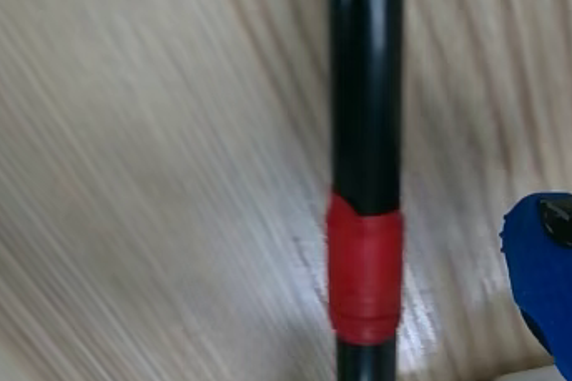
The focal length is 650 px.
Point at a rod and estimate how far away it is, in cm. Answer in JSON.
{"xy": [366, 47], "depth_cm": 9.9}
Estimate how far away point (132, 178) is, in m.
0.141
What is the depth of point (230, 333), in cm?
16.2
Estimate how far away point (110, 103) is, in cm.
13.2
